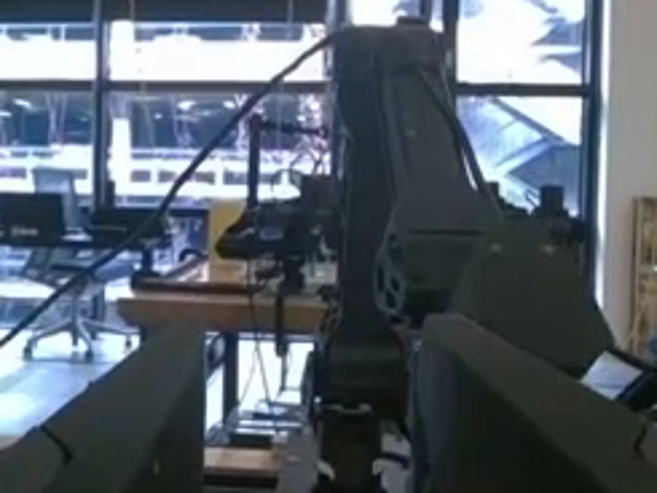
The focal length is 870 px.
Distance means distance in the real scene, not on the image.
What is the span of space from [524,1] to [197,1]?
174.3 cm

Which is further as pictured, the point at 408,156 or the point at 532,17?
the point at 532,17

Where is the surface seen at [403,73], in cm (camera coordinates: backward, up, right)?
(-57.8, 11.5, 4.8)

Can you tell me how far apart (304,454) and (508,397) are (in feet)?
2.553

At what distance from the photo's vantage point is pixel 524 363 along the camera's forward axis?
0.307ft

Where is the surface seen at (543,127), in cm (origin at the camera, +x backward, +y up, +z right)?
(-466.4, 63.3, 111.4)

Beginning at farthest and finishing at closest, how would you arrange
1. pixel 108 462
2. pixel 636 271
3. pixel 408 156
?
1. pixel 636 271
2. pixel 408 156
3. pixel 108 462

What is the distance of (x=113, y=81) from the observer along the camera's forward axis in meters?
4.639

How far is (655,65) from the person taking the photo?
4415mm

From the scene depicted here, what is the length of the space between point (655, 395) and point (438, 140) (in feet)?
1.094

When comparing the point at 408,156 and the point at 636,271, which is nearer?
the point at 408,156

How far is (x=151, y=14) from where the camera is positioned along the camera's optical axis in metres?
4.636

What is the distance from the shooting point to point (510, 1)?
463.0cm

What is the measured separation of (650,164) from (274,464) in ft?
13.010

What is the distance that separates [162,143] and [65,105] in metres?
0.581

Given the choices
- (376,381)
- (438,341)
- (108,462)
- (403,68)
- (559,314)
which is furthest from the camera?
(376,381)

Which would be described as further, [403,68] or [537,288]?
[403,68]

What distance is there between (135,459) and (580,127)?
480.5 centimetres

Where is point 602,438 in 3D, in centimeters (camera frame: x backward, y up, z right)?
(-7.5, -1.6, 2.2)

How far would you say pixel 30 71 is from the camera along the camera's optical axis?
464.1 centimetres

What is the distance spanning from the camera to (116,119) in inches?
183.06

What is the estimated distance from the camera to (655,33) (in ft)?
14.473

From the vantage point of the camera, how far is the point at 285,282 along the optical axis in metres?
2.104
